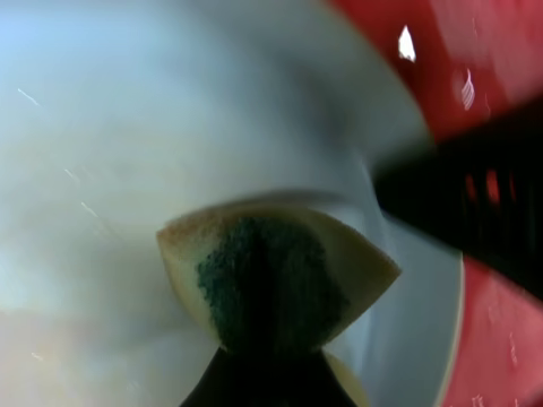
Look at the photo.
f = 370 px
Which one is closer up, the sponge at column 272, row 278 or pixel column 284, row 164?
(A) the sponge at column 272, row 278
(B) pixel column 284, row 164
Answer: A
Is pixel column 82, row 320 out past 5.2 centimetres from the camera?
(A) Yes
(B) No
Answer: A
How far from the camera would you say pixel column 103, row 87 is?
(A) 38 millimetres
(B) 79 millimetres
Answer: B
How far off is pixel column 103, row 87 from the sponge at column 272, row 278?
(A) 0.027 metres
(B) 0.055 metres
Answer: B
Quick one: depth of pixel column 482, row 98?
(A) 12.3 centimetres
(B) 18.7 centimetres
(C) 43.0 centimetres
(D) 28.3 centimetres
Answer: A
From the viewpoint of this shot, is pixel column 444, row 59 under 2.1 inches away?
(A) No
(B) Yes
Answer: A
